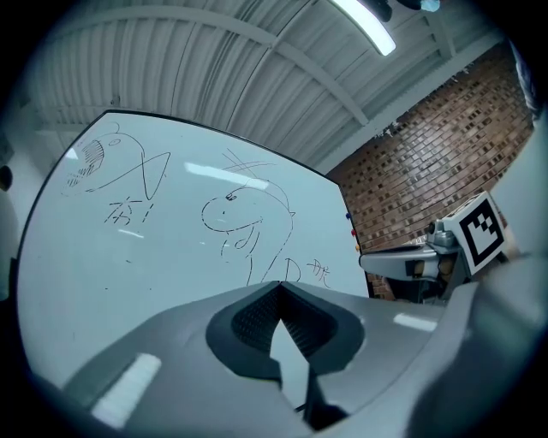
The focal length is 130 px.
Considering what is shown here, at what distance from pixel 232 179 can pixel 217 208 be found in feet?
0.347

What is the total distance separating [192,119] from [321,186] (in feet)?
5.695

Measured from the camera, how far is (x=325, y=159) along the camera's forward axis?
5.594 ft

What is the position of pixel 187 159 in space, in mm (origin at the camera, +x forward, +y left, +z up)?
(299, 241, 163)

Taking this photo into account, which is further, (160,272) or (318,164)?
(318,164)

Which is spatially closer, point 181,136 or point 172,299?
point 172,299

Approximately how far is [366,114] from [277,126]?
3.797 ft

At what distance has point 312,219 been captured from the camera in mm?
459

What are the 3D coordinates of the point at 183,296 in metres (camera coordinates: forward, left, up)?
(0.185, 0.167, -0.142)

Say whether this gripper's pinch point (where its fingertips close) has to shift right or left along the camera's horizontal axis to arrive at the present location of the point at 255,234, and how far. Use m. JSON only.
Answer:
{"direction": "left", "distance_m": 0.058}

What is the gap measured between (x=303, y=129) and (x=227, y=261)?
6.029 ft

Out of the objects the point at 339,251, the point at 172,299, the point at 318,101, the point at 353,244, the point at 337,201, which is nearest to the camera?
the point at 172,299

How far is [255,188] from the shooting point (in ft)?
1.247

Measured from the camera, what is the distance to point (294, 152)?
1.836m

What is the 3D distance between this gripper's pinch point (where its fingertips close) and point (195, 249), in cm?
20.8

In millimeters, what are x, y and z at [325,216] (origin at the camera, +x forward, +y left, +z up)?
(511, -206, 6)

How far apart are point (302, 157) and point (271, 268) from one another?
201.1 centimetres

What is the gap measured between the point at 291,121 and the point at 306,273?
5.673ft

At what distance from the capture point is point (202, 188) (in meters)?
0.292

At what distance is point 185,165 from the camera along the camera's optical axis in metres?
0.289

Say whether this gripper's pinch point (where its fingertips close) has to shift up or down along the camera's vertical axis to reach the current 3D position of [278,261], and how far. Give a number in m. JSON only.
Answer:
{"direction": "down", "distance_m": 0.056}

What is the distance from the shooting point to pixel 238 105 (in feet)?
3.806

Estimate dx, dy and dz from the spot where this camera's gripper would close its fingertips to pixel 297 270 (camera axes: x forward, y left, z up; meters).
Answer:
(0.223, -0.051, -0.089)

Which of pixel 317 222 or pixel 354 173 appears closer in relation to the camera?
pixel 317 222

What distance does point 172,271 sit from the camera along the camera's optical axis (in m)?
0.193

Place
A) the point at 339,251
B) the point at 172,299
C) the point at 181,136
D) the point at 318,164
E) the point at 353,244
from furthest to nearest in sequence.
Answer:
the point at 318,164 > the point at 353,244 > the point at 339,251 > the point at 181,136 > the point at 172,299

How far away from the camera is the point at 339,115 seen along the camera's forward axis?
1.280 meters
